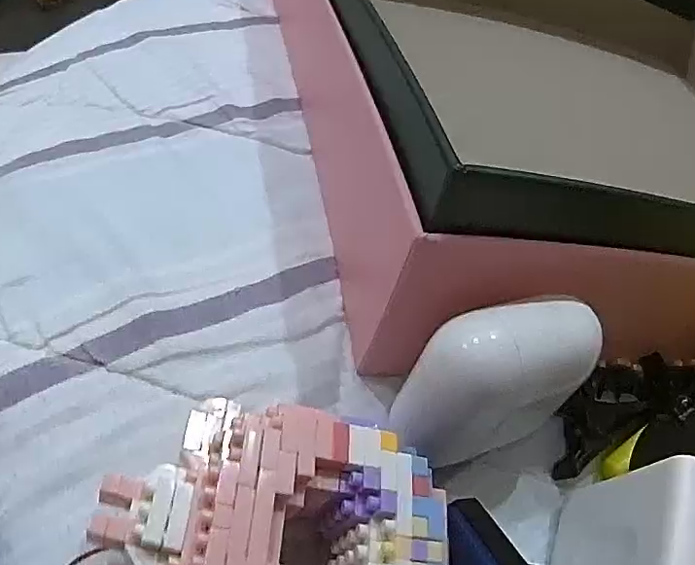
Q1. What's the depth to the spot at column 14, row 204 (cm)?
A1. 14.5

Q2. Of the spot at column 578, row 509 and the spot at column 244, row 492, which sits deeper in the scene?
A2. spot at column 578, row 509

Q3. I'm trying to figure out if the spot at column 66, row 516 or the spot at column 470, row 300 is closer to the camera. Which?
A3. spot at column 66, row 516

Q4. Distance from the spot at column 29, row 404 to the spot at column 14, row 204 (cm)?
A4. 6.4

